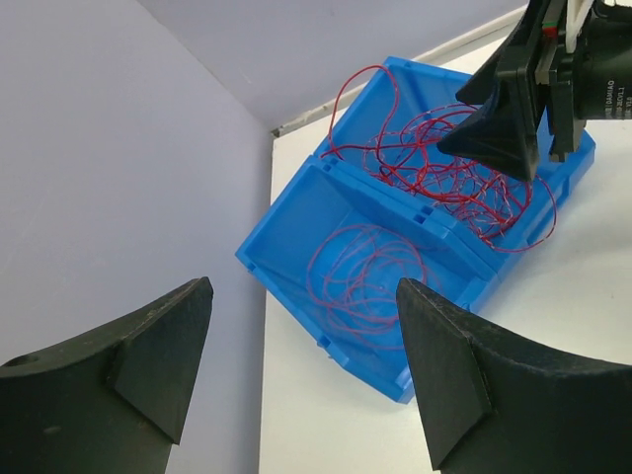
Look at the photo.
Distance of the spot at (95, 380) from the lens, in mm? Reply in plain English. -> 73 mm or so.
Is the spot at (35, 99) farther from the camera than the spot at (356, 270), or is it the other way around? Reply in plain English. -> The spot at (356, 270), it's more distant.
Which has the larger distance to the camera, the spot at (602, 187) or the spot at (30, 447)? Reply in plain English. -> The spot at (602, 187) lies farther out.
